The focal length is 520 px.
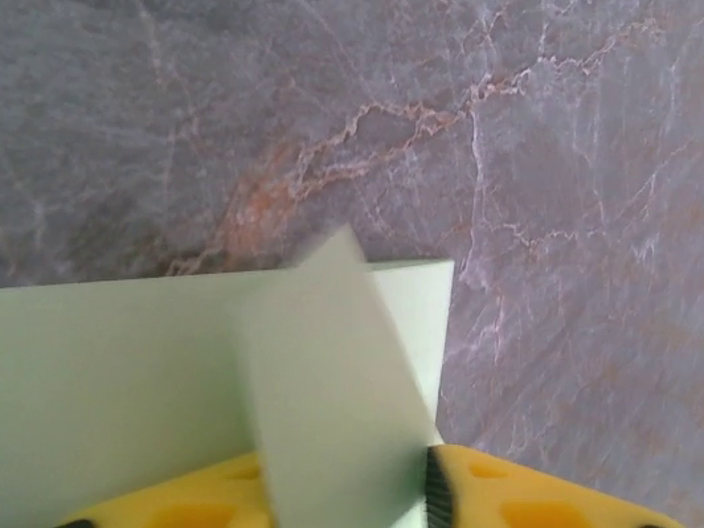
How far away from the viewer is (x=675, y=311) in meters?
0.28

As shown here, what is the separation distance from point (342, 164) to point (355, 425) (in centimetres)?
4.5

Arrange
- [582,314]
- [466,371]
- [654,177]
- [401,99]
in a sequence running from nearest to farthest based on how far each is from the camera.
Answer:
[401,99]
[466,371]
[582,314]
[654,177]

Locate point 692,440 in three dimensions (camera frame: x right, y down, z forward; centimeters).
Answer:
(26.3, 13.6, 39.2)

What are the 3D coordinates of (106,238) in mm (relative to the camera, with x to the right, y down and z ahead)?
(-32, -3, 67)

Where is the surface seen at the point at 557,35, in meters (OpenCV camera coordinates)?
(0.056, -0.062, 0.140)

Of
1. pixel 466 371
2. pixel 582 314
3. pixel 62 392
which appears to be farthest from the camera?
pixel 582 314

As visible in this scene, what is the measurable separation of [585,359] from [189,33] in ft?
0.59

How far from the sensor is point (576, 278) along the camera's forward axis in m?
0.18

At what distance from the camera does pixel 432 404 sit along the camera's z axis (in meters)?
0.12

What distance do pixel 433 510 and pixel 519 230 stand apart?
83 millimetres

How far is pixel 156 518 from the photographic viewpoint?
0.07 metres

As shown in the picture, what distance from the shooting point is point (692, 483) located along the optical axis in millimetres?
428

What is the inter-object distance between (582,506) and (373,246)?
0.06 metres

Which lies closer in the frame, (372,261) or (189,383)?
(189,383)

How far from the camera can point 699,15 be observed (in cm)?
22.4

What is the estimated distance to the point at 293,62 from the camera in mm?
83

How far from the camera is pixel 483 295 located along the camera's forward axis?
0.14m

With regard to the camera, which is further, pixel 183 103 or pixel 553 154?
pixel 553 154

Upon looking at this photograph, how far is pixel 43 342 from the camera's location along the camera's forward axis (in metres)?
0.06

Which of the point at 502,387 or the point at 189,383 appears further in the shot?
the point at 502,387

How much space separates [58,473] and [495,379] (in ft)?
0.37

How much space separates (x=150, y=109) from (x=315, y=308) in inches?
1.38
